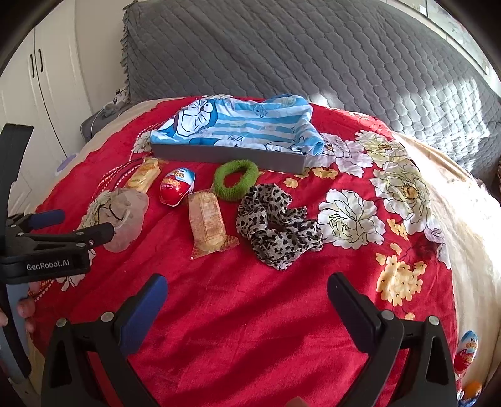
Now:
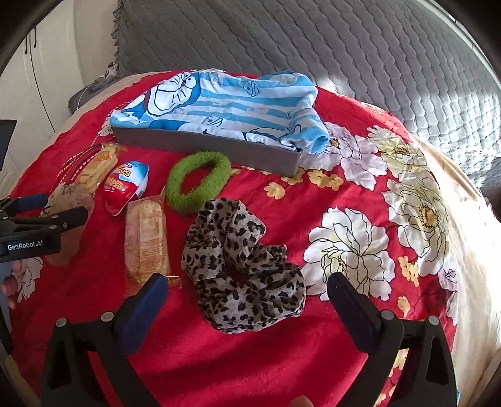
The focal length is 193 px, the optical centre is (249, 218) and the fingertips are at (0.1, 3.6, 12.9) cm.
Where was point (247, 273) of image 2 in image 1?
[284, 224]
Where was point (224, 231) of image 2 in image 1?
[266, 202]
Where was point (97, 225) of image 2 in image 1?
[156, 215]
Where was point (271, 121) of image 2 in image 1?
[279, 136]
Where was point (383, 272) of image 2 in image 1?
[375, 228]
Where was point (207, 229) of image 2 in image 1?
[254, 203]
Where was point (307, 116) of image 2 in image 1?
[307, 130]
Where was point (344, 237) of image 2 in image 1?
[343, 209]
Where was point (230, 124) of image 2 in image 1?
[249, 140]
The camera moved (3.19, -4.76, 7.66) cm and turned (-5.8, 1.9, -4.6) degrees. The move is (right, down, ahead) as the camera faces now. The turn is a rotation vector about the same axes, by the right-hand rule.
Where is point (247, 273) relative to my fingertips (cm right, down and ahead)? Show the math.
Same point in image 1: (284, 224)
Lens distortion: small
Corrected for the turn = (284, 224) rotated by (5.8, -1.9, 4.6) degrees = (278, 207)
Parallax in y = 207 - 273 = -66 px
Pixels from centre = 207 - 218 = -11 px
Depth = (focal length * move down - pixels from centre * move ahead) / parallax = (193 * (-4.76) - (-11) * 7.66) / (-66) = (-918.68 - (-84.26)) / (-66) = -834.42 / (-66) = 12.6 cm
Right of the camera = (x - centre x) * depth / focal length = (247 - 249) * 12.6 / 193 = -0.1 cm
Down from the camera = (y - centre y) * depth / focal length = (273 - 218) * 12.6 / 193 = 3.6 cm
From the fingertips = (right, down, depth) - fingertips = (-0.1, 3.6, 12.6) - (0.1, 3.6, 12.9) = (-0.2, 0.0, -0.3) cm
Between the fingers? yes
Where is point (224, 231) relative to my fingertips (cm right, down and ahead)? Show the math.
Same point in image 1: (266, 202)
Lens distortion: small
Corrected for the turn = (266, 202) rotated by (5.8, -1.9, 4.6) degrees = (262, 183)
Parallax in y = 183 - 231 = -48 px
Pixels from centre = 183 - 218 = -35 px
Depth = (focal length * move down - pixels from centre * move ahead) / parallax = (193 * (-4.76) - (-35) * 7.66) / (-48) = (-918.68 - (-268.1)) / (-48) = -650.58 / (-48) = 13.6 cm
Right of the camera = (x - centre x) * depth / focal length = (224 - 249) * 13.6 / 193 = -1.8 cm
Down from the camera = (y - centre y) * depth / focal length = (231 - 218) * 13.6 / 193 = 0.9 cm
From the fingertips = (right, down, depth) - fingertips = (-1.8, 0.9, 13.6) - (0.1, 3.6, 12.9) = (-1.9, -2.7, 0.7) cm
Between the fingers? no
